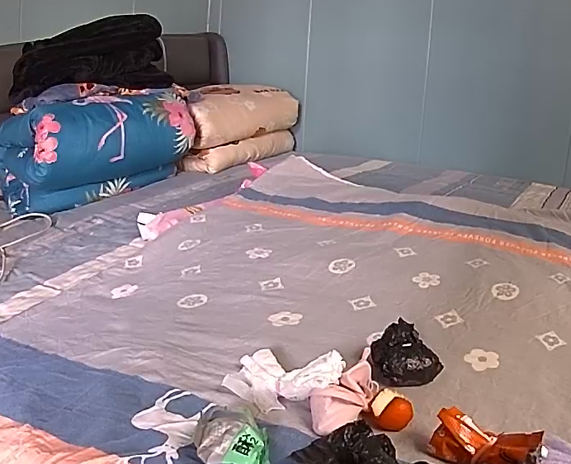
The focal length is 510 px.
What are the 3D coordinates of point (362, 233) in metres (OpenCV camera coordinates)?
(0.154, 0.002, 1.015)

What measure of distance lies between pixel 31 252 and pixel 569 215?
4.198ft

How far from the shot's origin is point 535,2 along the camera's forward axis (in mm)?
1603

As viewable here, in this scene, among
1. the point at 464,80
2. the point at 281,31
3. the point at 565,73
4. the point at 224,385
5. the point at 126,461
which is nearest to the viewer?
the point at 126,461

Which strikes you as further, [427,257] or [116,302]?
[427,257]

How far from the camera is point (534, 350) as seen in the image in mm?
590

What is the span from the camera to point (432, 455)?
0.418 meters

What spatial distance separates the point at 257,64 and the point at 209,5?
1.735ft

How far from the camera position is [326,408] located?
0.463 meters

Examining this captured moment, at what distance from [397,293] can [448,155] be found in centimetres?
136.0

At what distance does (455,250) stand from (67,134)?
3.734ft

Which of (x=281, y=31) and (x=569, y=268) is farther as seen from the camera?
(x=281, y=31)

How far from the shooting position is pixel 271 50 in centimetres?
243.9

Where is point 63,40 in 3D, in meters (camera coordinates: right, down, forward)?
(-0.776, -0.686, 1.548)

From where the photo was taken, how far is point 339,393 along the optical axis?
0.465m

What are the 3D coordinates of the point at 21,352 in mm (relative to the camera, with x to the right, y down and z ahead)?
(-395, 148, 663)

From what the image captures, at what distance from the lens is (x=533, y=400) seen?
1.619 ft

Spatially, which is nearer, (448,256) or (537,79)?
(448,256)

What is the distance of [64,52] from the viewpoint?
1524 millimetres

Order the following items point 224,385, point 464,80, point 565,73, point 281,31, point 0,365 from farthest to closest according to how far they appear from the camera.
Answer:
point 281,31
point 464,80
point 565,73
point 0,365
point 224,385

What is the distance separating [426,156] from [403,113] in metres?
0.208

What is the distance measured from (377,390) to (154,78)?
1.554m

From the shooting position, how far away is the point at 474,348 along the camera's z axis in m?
0.611
